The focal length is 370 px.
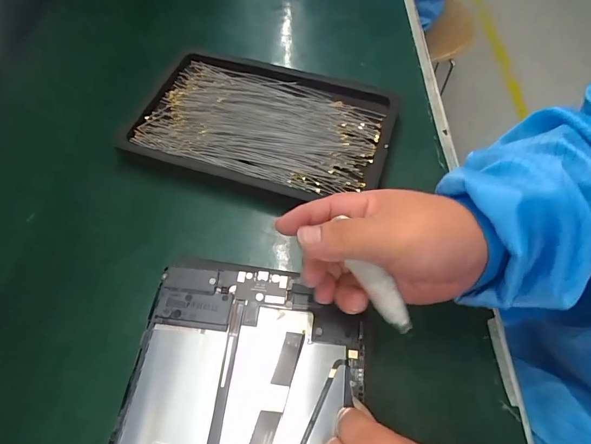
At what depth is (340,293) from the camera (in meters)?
0.230

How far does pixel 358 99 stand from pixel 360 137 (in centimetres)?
5.3

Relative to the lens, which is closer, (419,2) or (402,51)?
(402,51)

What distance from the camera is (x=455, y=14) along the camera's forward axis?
1095mm

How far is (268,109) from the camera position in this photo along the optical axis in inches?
14.47

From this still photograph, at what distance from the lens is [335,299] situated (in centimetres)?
23.0

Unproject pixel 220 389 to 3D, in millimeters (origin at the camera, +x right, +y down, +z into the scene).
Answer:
(-47, 106, 236)

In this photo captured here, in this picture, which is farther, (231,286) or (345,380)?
(231,286)

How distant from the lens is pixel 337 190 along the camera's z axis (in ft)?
1.089

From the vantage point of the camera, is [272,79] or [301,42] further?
[301,42]

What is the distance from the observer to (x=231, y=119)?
0.360 m

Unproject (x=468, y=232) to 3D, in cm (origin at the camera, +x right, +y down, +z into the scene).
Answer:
(9.1, 0.6, 19.5)

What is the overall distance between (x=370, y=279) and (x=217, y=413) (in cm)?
12.5

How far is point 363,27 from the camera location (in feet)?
1.605

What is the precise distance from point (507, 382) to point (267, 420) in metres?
0.171

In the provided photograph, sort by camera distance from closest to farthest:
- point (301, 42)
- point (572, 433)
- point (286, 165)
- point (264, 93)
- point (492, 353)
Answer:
point (572, 433)
point (492, 353)
point (286, 165)
point (264, 93)
point (301, 42)

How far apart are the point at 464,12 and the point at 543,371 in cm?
116.1

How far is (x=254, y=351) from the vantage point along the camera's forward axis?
24.9 centimetres

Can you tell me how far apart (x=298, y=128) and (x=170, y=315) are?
0.202 m

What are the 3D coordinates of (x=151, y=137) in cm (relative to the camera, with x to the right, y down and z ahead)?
(-13.9, -8.1, 36.1)

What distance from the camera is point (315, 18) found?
0.477m

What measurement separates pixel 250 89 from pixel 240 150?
7.9cm

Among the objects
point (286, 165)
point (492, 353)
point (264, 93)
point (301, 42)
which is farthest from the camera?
point (301, 42)
